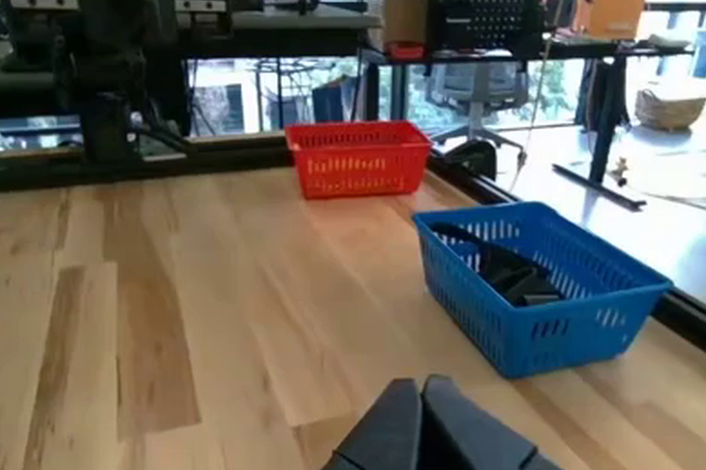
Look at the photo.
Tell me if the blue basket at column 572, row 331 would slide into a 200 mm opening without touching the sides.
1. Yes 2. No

1

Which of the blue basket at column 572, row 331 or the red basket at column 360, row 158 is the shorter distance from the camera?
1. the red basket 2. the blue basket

2

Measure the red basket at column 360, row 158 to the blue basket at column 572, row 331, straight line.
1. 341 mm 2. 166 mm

1

